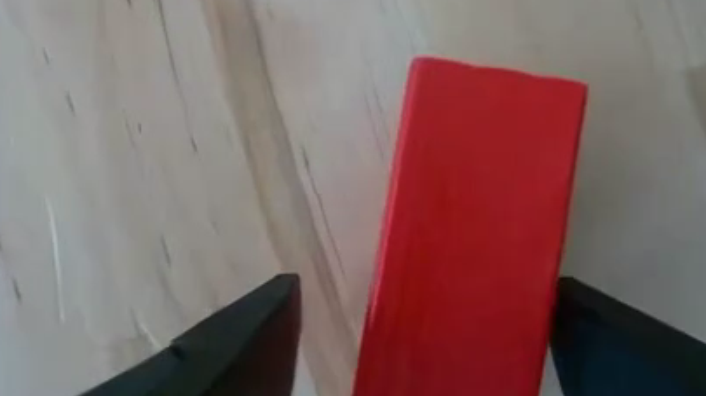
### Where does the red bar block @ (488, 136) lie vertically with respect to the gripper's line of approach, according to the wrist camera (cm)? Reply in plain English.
Measured in the wrist cam image, the red bar block's vertical distance from the end effector's aim line is 3.5 cm up.

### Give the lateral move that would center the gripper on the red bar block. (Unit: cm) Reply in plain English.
I need to move sideways to line up with the red bar block, and the move is 0.7 cm to the right.

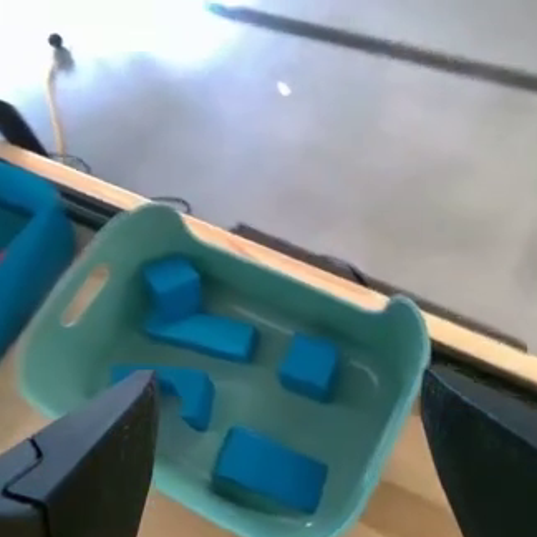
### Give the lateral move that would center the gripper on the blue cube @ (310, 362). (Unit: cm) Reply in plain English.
I need to move sideways to line up with the blue cube @ (310, 362), and the move is 2.9 cm to the right.

